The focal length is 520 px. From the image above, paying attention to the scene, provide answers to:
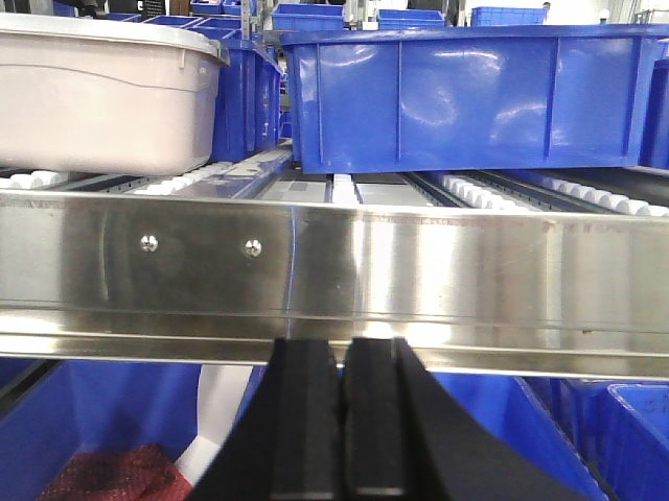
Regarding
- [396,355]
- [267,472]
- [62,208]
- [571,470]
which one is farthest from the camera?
[571,470]

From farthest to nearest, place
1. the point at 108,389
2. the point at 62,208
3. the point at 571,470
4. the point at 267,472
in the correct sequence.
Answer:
1. the point at 108,389
2. the point at 571,470
3. the point at 62,208
4. the point at 267,472

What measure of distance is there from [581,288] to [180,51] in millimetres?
402

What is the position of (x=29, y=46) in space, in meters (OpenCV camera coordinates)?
(-0.277, -0.171, 0.475)

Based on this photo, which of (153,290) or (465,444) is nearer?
(465,444)

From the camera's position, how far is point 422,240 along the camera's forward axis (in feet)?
0.900

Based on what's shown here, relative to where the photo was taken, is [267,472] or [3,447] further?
[3,447]

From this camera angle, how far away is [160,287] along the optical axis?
283mm

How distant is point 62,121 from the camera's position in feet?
1.645

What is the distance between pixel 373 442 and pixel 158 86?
0.483m

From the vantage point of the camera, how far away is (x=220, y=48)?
1.864 ft

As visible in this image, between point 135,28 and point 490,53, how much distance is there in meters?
0.386

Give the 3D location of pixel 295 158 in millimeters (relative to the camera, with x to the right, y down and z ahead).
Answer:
(-51, -99, 677)

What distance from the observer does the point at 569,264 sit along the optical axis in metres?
0.279

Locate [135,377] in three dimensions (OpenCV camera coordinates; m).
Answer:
(-0.327, 0.237, 0.858)

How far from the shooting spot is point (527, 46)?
60.1 centimetres

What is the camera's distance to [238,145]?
0.723 metres

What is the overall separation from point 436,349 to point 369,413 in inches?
8.44

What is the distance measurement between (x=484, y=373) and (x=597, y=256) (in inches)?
3.48

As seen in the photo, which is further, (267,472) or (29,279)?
(29,279)

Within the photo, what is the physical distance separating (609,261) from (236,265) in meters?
0.199

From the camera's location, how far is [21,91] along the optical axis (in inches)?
19.36

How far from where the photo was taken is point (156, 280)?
0.923 ft
